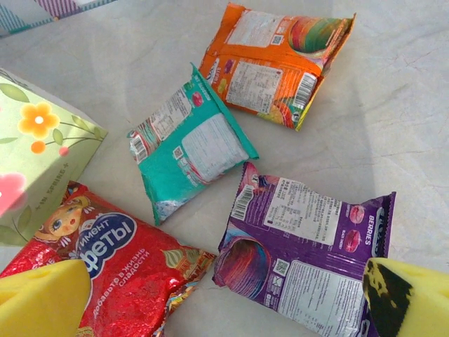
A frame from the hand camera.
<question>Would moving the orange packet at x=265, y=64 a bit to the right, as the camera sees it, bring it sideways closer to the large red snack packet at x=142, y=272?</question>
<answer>no</answer>
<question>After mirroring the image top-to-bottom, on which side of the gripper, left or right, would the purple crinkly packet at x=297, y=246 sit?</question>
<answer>right</answer>
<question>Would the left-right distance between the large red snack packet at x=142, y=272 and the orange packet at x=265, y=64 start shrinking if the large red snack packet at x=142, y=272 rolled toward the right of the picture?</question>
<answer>yes</answer>
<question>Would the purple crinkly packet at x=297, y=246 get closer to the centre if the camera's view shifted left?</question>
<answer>no</answer>
